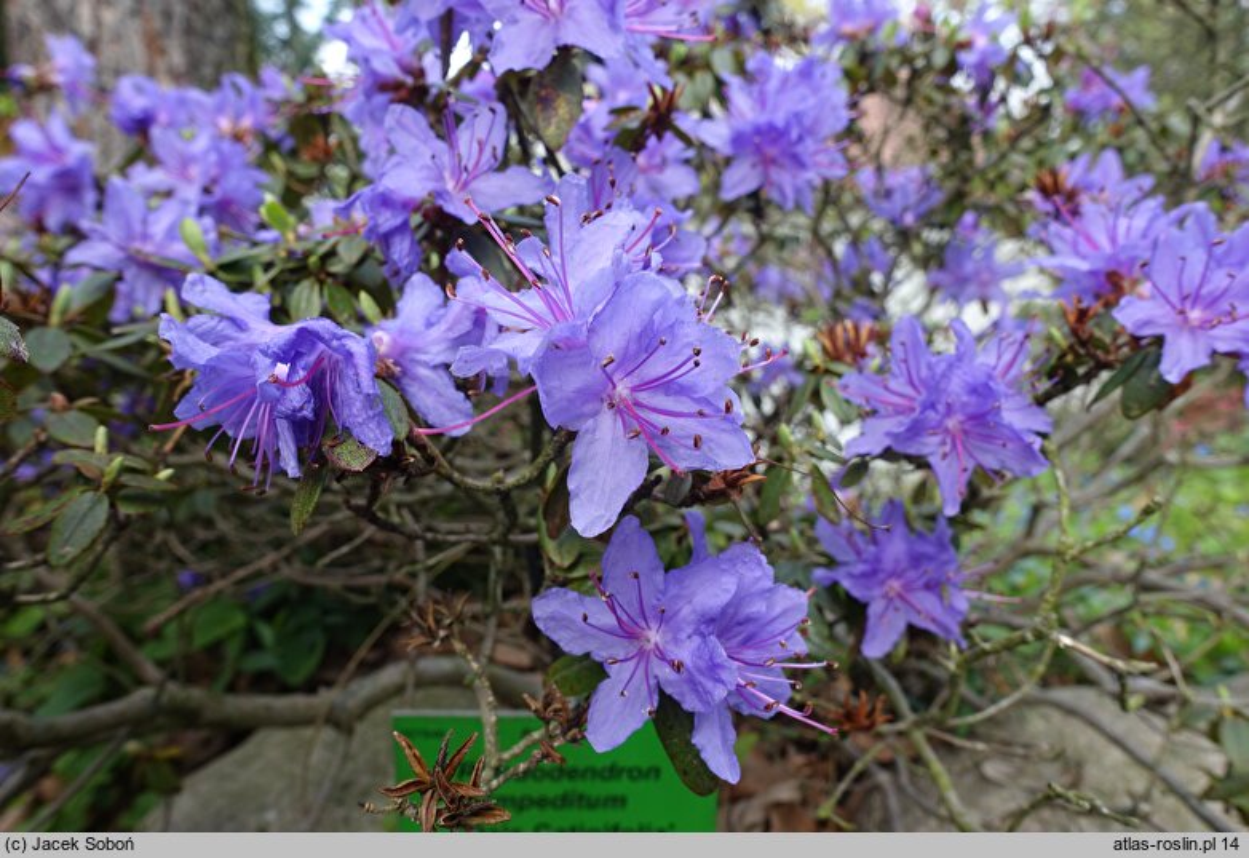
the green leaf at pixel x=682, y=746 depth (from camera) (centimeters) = 17.7
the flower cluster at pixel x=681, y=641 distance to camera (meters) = 0.174
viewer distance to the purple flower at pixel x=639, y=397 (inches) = 6.3
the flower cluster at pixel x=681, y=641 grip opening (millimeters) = 46
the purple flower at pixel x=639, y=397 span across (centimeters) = 3.2
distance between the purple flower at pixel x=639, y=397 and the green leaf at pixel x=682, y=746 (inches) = 2.3
